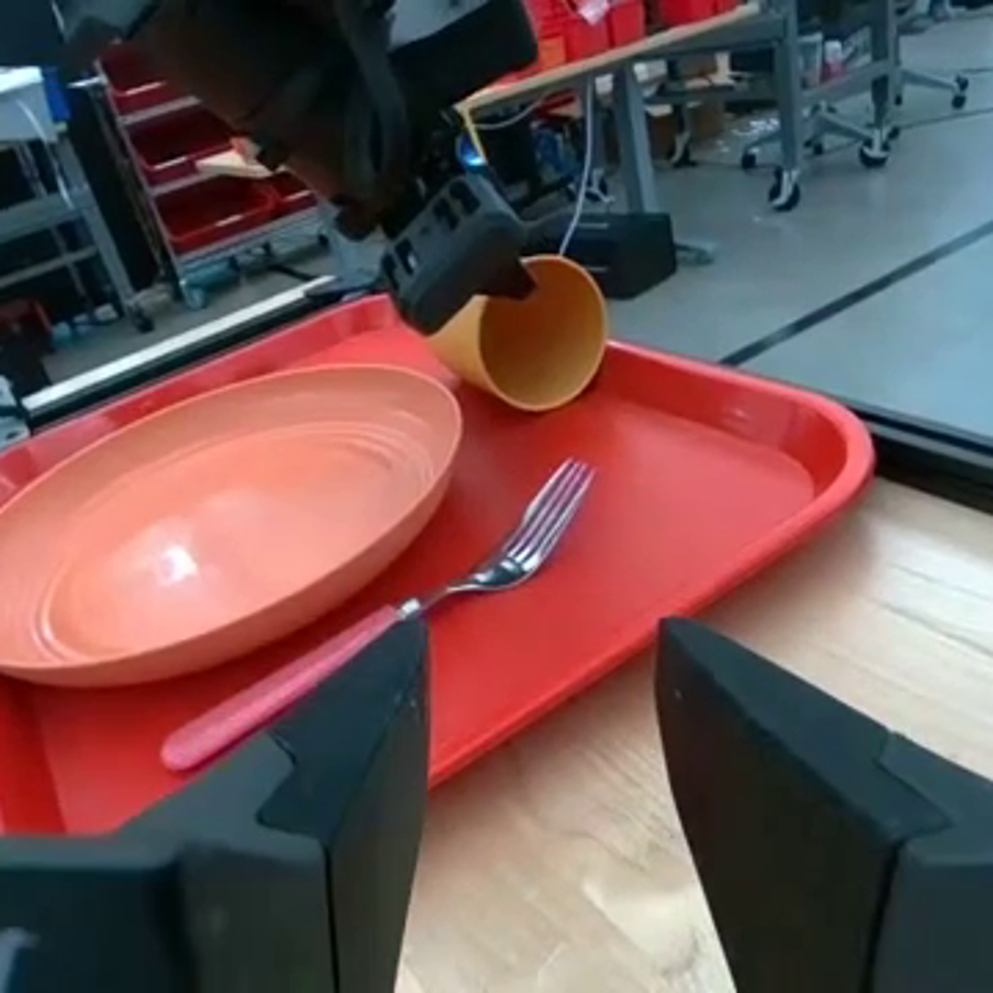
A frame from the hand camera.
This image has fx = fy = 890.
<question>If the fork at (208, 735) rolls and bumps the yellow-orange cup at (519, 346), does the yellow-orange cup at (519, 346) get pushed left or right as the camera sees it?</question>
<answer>right</answer>
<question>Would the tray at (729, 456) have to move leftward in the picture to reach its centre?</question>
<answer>yes</answer>
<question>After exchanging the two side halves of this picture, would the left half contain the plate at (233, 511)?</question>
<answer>no</answer>
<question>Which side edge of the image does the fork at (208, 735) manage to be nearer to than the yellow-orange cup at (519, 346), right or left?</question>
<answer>left</answer>
